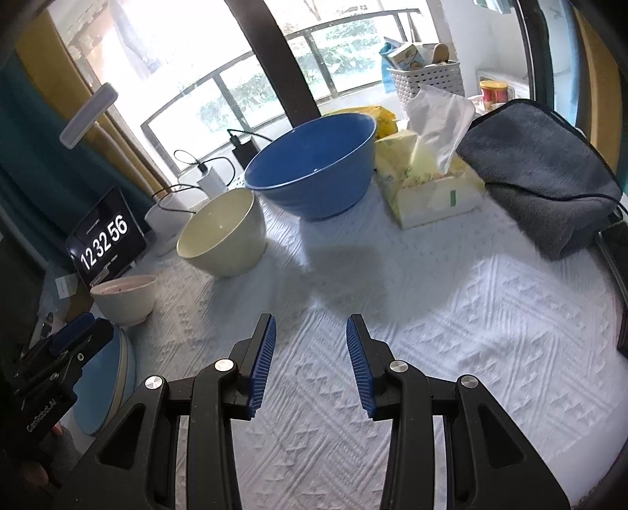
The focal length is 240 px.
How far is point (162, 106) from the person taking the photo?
1390 millimetres

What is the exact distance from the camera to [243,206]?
30.5 centimetres

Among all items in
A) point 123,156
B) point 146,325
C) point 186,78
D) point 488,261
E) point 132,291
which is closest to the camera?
point 488,261

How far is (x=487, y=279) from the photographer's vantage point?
15.8 centimetres

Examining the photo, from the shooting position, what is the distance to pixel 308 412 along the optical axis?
6.12 inches

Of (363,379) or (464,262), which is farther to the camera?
(464,262)

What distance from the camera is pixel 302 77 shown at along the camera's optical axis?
40.1 centimetres

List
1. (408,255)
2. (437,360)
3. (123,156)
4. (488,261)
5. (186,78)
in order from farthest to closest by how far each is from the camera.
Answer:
(186,78) → (123,156) → (408,255) → (488,261) → (437,360)

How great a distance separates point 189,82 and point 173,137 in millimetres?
497

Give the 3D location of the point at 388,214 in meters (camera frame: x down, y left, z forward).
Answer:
(-0.046, -0.085, 0.252)

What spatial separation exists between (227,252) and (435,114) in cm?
26.2

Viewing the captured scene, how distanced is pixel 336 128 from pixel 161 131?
197.7 centimetres

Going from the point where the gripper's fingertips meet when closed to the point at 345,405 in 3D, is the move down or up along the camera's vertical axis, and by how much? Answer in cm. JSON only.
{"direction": "down", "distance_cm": 7.1}

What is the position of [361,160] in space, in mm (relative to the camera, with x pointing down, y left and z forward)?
(-91, -48, 214)

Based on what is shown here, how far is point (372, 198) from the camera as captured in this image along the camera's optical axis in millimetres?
280

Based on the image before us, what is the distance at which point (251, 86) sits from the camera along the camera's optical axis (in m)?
1.486

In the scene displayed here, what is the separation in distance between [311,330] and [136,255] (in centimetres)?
46.6

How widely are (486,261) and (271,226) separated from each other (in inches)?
10.34

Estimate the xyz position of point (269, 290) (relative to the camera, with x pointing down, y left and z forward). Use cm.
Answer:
(3.6, 4.4, 25.3)

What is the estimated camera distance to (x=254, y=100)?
157.5 centimetres

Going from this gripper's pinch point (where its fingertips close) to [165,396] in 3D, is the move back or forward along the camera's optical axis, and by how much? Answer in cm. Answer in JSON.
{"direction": "back", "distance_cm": 7.1}

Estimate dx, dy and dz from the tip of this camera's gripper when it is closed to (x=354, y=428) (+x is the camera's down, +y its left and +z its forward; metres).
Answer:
(0.083, -0.029, 0.006)

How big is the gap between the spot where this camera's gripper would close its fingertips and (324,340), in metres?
0.072

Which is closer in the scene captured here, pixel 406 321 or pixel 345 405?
pixel 345 405

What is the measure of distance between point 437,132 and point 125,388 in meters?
0.461

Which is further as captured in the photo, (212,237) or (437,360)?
(212,237)

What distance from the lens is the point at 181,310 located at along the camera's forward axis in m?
0.291
